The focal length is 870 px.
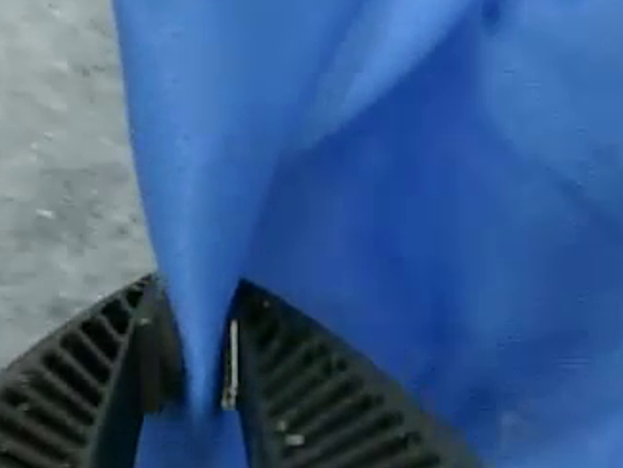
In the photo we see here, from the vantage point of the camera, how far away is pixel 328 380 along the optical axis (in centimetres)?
10.6

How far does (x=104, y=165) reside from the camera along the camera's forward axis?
207mm

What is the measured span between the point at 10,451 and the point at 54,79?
0.14 meters

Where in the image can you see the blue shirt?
(501, 127)

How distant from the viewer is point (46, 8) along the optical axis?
212 millimetres

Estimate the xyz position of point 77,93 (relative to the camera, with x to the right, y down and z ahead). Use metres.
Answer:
(-0.058, -0.035, 0.210)

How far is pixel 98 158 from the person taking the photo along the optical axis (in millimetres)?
207

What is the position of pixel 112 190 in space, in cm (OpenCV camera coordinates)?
(-4.8, -1.0, 20.7)

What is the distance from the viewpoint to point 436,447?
95 mm

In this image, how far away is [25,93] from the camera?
0.20 metres

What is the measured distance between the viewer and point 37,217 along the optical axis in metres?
0.20

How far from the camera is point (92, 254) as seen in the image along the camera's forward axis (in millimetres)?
201
